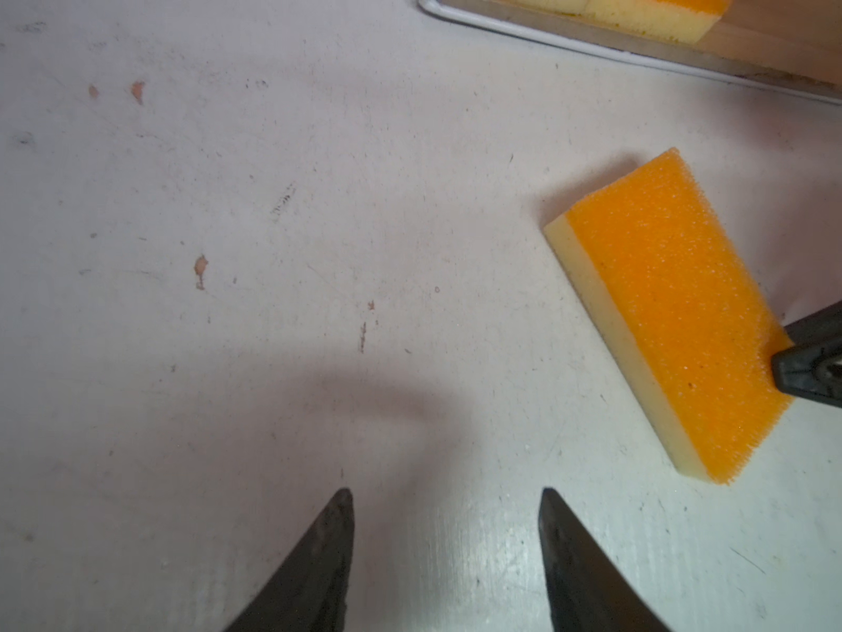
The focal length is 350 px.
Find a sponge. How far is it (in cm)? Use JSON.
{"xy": [689, 327], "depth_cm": 14.7}
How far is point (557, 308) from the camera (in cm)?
15.2
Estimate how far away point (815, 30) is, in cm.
21.8
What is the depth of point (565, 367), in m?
0.148
